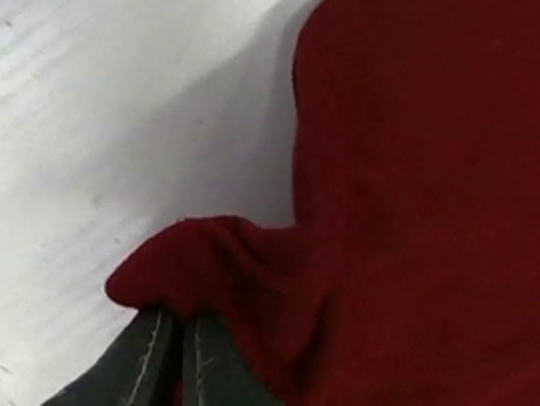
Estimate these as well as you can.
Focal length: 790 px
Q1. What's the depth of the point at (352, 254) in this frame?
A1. 7.2 inches

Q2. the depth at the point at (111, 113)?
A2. 6.2 inches

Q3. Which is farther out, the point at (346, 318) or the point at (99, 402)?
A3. the point at (346, 318)

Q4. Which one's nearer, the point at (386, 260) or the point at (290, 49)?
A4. the point at (290, 49)

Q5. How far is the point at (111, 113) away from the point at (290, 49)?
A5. 1.5 inches

